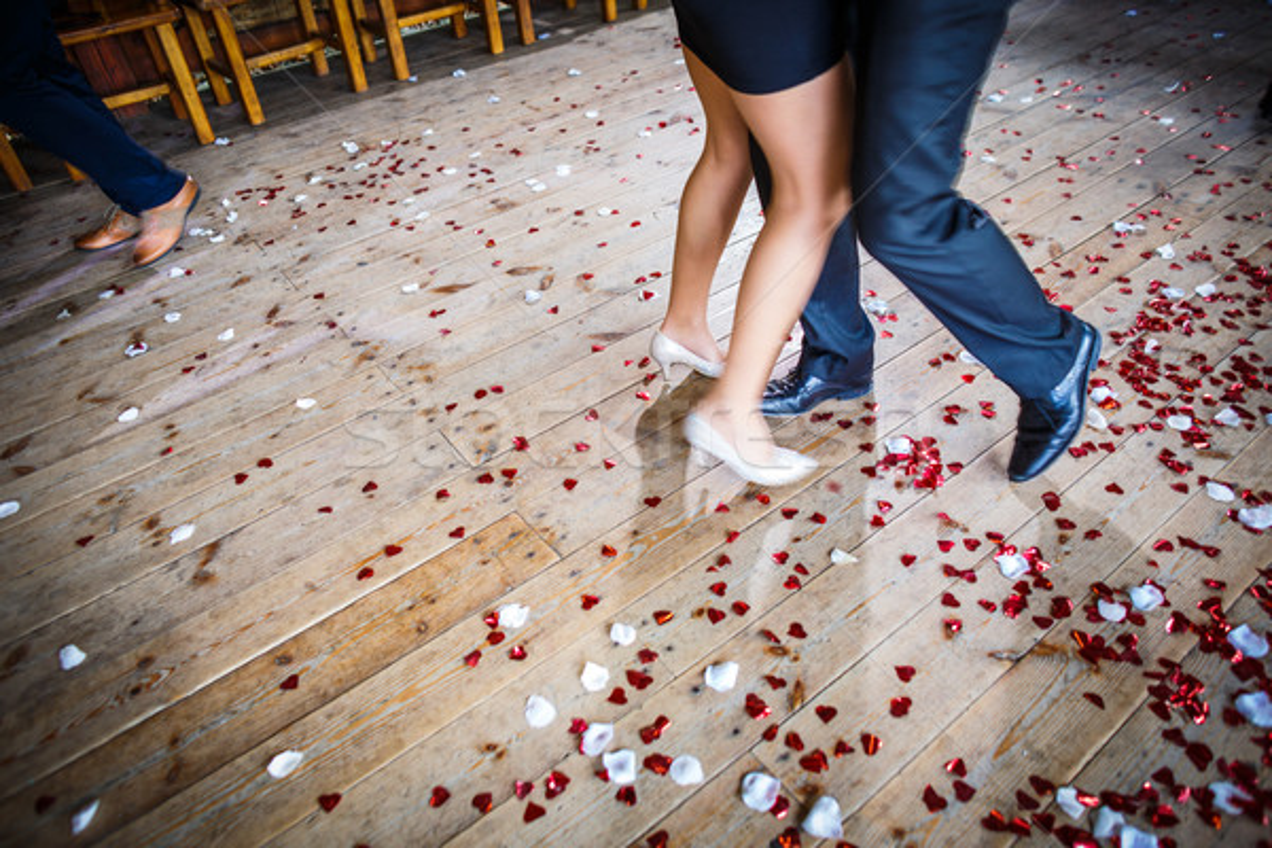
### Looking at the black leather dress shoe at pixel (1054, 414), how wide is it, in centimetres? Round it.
11

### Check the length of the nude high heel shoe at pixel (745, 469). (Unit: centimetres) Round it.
22

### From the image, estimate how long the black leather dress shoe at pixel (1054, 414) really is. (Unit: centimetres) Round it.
27

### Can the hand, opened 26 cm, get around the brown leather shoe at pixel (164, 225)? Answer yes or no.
yes

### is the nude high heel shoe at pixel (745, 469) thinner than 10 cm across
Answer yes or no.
yes

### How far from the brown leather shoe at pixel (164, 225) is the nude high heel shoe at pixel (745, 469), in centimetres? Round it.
169

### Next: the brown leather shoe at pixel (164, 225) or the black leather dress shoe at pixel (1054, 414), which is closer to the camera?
black leather dress shoe

